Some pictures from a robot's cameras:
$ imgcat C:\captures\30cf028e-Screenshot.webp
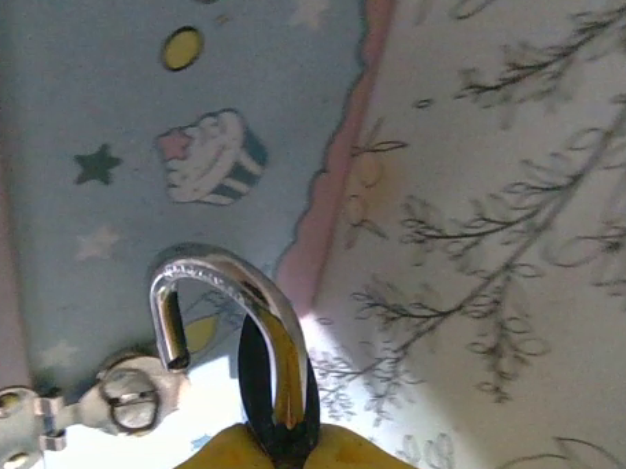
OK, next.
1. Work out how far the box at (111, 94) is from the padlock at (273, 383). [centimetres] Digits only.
5.0
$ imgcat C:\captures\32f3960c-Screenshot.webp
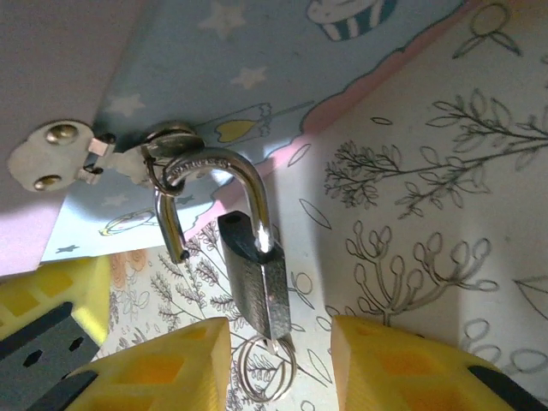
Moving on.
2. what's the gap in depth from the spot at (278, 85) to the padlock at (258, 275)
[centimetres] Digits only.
2.1
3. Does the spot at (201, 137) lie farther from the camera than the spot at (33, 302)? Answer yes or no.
No.
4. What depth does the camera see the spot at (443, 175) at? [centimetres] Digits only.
7.4
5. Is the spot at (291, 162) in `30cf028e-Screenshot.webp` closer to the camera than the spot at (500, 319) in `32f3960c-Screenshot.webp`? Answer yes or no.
No.
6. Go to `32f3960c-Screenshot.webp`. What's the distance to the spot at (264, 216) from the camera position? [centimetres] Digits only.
8.5
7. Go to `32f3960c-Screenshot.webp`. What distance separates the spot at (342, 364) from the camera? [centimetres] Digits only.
7.9
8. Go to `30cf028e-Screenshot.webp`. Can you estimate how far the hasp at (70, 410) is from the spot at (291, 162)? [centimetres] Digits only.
6.1
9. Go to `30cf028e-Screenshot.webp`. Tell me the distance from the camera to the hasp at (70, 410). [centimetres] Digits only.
9.5
